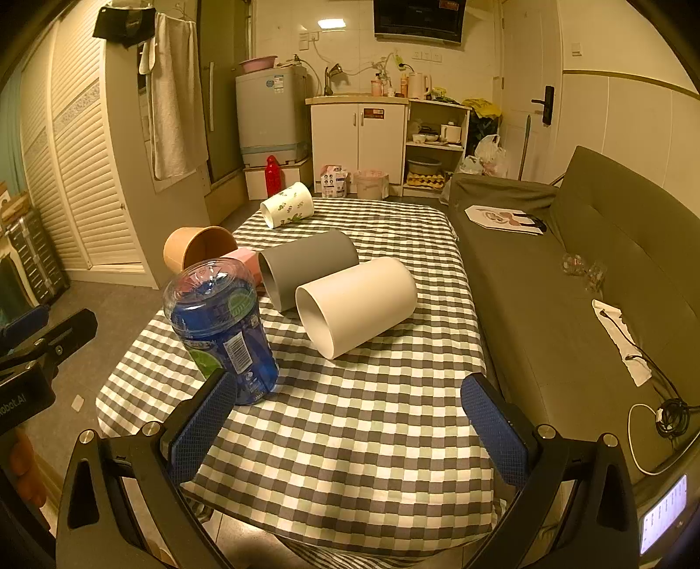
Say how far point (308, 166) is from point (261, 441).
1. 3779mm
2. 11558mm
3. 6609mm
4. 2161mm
4
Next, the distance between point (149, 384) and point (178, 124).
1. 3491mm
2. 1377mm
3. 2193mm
2
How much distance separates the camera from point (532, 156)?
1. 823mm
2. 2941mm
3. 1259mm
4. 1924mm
3
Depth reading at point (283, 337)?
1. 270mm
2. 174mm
1
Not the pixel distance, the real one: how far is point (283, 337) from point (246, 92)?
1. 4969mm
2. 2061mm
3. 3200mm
2
